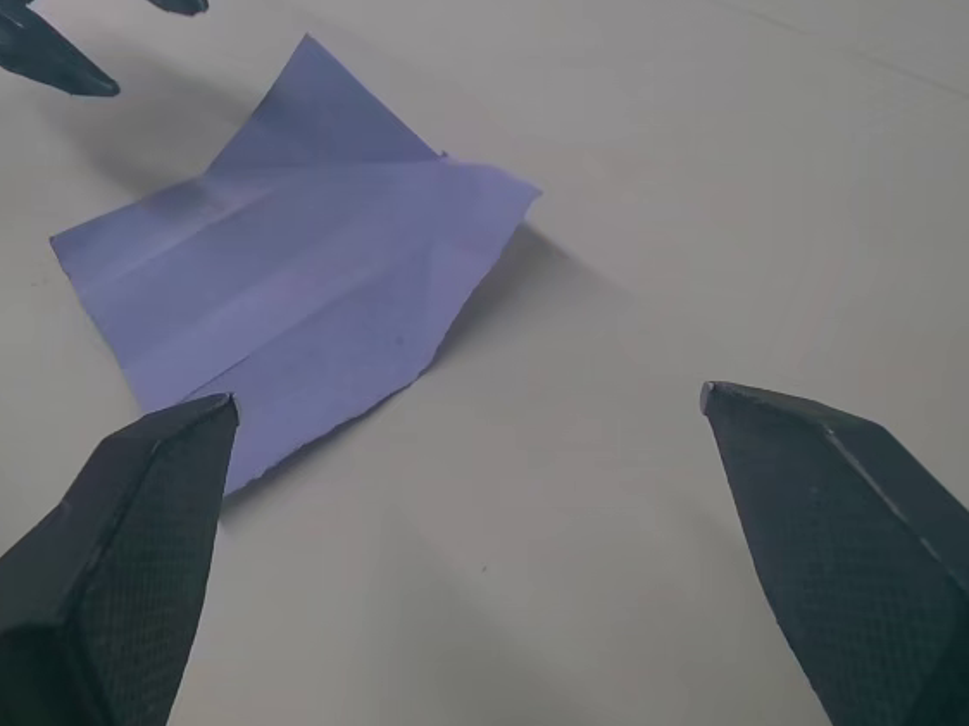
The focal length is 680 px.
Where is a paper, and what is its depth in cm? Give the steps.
Pixel: (297, 280)
Opposite edges: (132, 389), (432, 152)
Apparent span = sqrt((432 - 132)**2 + (389 - 152)**2) = 382 px
True span ~ 13.7 cm
Distance = focal length * true span / apparent span = 680 * 13.7 / 382 = 24.4 cm
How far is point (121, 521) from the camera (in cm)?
6.4
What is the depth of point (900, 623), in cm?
6.2
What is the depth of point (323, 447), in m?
0.196
